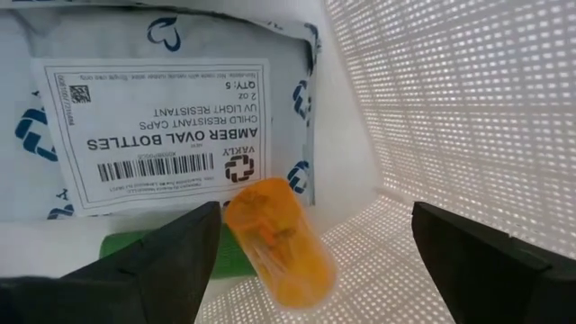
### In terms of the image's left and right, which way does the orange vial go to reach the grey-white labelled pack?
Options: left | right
left

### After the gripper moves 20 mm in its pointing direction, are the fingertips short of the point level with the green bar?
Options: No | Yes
Yes

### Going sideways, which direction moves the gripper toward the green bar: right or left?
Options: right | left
left

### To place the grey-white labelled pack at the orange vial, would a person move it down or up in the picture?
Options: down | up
down

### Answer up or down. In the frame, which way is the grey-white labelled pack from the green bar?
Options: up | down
up

